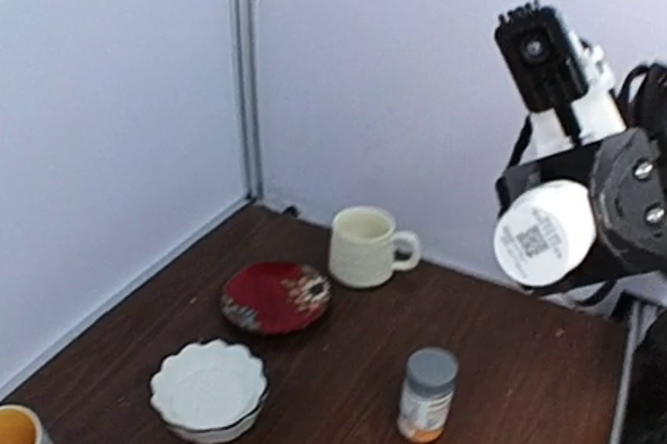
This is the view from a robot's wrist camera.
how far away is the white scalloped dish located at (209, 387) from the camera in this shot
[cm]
61.1 centimeters
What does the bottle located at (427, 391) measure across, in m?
0.053 meters
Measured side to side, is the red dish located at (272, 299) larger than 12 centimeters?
yes
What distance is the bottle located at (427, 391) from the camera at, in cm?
51.6 centimeters
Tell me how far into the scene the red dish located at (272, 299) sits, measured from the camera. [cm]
76.4 centimeters
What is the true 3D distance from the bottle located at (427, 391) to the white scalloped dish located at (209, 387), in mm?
267 millimeters
